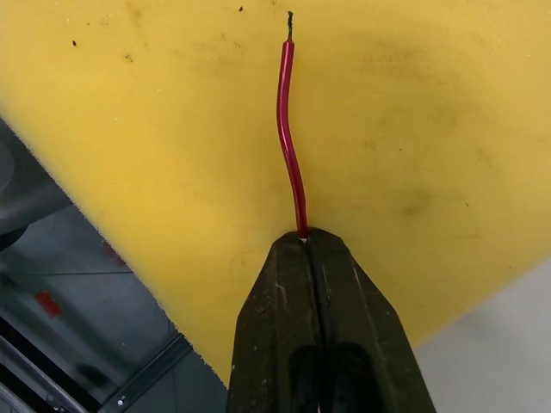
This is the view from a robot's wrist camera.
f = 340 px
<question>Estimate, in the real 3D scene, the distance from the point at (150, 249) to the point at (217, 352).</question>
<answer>About 3.7 centimeters.</answer>
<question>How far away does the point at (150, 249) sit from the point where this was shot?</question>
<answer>About 9.8 centimeters.</answer>
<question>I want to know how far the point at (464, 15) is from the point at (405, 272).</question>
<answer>About 7.5 centimeters.</answer>
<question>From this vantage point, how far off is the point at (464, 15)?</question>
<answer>About 9.3 centimeters.</answer>
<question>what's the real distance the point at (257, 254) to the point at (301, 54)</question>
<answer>About 5.8 centimeters.</answer>
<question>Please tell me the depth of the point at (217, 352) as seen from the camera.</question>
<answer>About 9.9 centimeters.</answer>
